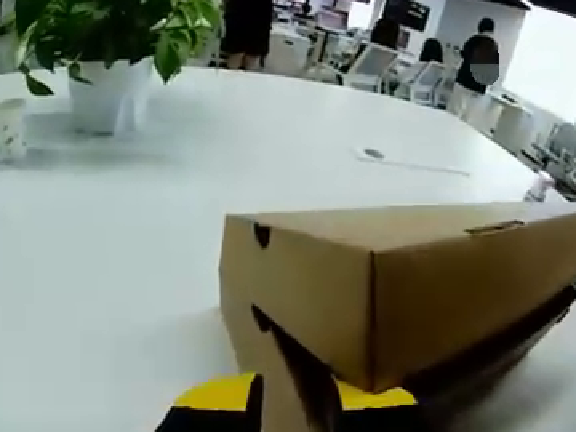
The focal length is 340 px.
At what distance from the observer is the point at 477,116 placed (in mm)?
3611

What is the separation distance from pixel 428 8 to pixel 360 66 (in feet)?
6.389

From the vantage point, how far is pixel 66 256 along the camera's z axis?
0.272 m

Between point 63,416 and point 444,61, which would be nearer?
point 63,416

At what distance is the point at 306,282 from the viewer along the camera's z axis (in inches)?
4.56

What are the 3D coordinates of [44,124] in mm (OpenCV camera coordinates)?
(-455, -174, 494)

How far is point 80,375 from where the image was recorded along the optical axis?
0.617 feet

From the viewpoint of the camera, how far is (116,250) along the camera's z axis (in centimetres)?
29.6

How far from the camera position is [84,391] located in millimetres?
180

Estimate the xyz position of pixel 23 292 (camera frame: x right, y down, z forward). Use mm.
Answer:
(-235, 64, 226)

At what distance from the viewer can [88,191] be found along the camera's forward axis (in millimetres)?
362

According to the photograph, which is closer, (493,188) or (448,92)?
(493,188)

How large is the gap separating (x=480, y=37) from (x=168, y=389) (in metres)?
4.008

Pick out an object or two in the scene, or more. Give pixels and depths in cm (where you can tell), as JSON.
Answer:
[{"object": "brown cardboard shoe box lid", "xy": [445, 279], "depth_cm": 9.3}, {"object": "potted plant", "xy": [112, 23], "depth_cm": 35.0}, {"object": "white table", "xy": [13, 279], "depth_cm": 23.2}, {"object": "small cup", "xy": [10, 130]}]

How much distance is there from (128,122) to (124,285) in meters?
0.343

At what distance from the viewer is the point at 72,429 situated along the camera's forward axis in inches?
6.06

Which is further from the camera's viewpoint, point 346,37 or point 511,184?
point 346,37

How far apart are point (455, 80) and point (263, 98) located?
11.197 ft
